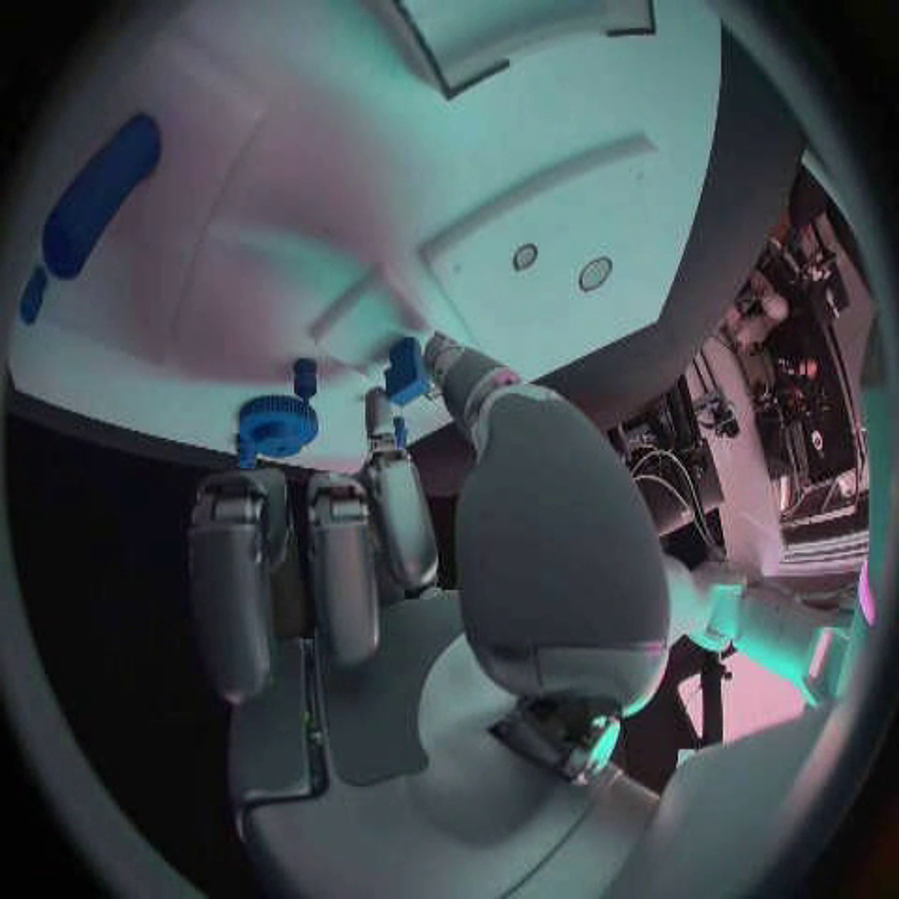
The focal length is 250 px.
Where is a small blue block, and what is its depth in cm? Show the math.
Location: (405, 368)
Endpoints: (395, 343), (412, 400)
Size in pixels = √((412 − 395)² + (400 − 343)²) = 59 px
Physical size ≈ 2.9 cm
Distance from the camera = focal length × physical size ÷ size in pixels = 250 × 2.9 ÷ 59 = 12.3 cm
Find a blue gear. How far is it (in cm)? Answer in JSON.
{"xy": [278, 424], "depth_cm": 15.7}
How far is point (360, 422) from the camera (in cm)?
20.9
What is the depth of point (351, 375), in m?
0.156
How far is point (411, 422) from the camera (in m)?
0.238
